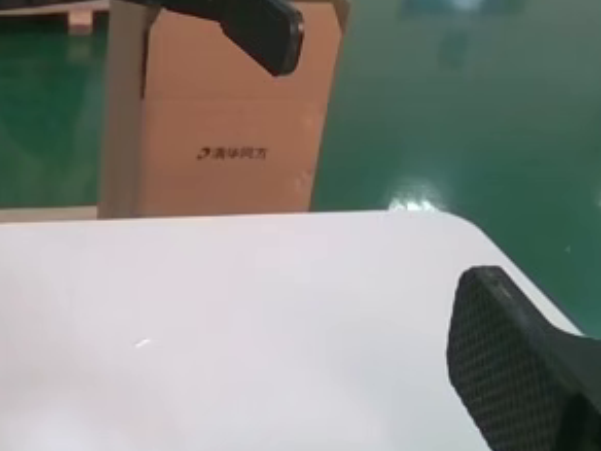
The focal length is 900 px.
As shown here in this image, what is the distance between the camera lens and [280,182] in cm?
134.4

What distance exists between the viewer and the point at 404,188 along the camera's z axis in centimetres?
250.3

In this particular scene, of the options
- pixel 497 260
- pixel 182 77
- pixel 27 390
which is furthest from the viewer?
pixel 182 77

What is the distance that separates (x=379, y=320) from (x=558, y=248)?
1655 mm

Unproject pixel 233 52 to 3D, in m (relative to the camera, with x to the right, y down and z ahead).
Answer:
(-0.093, -0.231, 1.213)

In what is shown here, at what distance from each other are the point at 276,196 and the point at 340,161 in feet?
4.141

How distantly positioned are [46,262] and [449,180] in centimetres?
189.9

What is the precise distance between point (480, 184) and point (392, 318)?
72.84 inches

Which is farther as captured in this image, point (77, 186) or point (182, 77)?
point (77, 186)

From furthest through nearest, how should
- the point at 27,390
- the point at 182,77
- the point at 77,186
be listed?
the point at 77,186 → the point at 182,77 → the point at 27,390

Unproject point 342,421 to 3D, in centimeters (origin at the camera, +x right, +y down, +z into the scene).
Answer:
(2.8, 14.3, 67.1)

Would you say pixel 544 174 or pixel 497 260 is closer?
pixel 497 260

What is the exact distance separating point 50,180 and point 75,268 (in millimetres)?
1652

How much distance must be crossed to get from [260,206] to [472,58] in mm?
2138

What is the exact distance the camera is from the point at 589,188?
2.621 m

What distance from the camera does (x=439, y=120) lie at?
113.63 inches

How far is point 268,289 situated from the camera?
0.793m

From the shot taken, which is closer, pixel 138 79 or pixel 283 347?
pixel 283 347

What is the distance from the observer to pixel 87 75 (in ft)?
9.720

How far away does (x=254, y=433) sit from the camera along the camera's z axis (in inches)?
25.42

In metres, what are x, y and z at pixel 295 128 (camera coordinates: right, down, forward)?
(-0.013, -0.137, 1.303)

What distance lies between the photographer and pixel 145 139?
1.244 metres

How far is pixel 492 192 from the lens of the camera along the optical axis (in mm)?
2543
